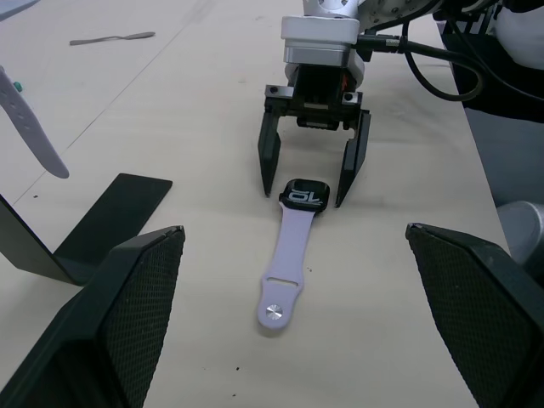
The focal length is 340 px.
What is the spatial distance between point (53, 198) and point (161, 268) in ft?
0.906

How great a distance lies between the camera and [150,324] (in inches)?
2.97

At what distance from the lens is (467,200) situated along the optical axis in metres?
0.259

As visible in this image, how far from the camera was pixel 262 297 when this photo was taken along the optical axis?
0.212 meters

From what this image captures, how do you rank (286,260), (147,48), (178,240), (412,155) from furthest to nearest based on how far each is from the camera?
(147,48) > (412,155) > (286,260) > (178,240)

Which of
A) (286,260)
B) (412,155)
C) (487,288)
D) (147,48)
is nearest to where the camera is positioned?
(487,288)

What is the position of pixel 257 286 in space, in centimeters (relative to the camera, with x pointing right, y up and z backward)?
(-0.7, -5.5, -22.1)

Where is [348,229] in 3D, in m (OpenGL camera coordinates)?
(0.060, -0.019, -0.247)

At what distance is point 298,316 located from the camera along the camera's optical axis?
20.4cm

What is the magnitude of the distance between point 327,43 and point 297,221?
0.410 ft

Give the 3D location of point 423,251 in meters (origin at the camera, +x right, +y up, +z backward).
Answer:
(0.044, -0.013, -0.092)

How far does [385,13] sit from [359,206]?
0.555ft

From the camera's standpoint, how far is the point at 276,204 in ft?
0.890

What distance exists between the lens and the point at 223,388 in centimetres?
17.7

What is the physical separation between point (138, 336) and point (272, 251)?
0.175 meters

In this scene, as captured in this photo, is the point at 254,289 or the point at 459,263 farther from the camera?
the point at 254,289

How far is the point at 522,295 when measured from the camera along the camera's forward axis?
0.199 feet

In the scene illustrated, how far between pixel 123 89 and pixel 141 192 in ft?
0.698

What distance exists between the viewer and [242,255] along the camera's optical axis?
24.0 centimetres

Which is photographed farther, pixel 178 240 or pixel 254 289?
pixel 254 289

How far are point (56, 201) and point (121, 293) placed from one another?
0.942 feet

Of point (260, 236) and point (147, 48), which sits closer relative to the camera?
point (260, 236)

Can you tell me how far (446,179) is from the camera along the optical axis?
27.5 cm
